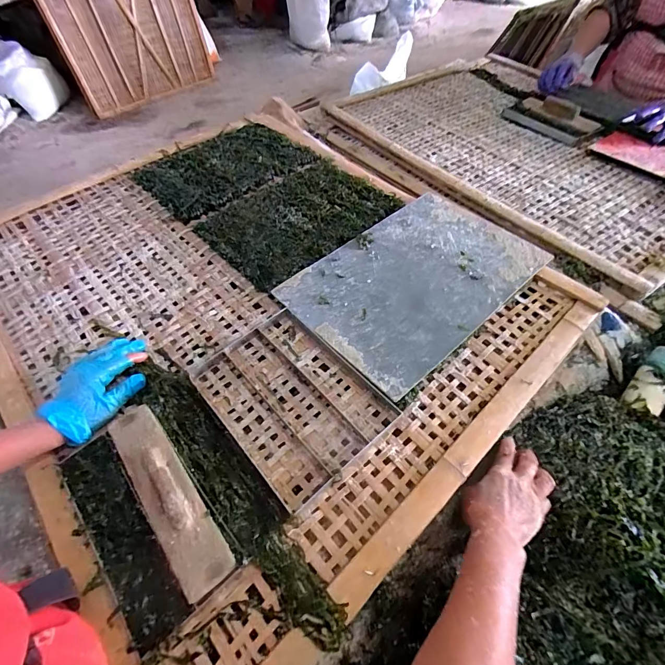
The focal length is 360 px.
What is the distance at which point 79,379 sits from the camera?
19.23 inches

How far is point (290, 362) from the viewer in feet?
1.764

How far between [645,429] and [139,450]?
26.86 inches

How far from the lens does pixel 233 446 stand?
0.457m

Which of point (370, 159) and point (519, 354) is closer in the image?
point (519, 354)

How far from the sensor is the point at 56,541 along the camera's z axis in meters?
0.404

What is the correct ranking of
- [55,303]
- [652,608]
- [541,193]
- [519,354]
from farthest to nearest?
[541,193] > [55,303] > [519,354] > [652,608]

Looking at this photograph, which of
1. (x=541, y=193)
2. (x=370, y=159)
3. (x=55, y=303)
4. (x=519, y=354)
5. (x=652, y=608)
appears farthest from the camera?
(x=370, y=159)

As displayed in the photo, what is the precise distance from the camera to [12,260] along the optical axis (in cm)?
70.0

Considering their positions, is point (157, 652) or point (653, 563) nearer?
point (157, 652)

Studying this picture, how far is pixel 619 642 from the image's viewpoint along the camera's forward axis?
15.17 inches

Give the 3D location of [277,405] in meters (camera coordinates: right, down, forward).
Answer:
(-0.075, 0.101, 0.501)

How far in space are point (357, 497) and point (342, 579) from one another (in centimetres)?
8.4

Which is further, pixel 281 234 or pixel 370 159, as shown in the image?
pixel 370 159

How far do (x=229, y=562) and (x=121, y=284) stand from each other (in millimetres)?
511

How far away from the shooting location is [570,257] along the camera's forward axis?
685 millimetres

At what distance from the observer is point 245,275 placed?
0.640 meters

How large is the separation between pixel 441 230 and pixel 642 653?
0.621m

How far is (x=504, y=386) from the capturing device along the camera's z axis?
1.662 feet

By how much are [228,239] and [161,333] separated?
222 millimetres

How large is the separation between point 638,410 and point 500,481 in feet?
0.914

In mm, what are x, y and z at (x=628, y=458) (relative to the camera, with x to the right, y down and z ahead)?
(397, 169, 486)

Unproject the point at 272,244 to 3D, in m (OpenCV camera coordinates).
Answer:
(-0.111, -0.165, 0.674)
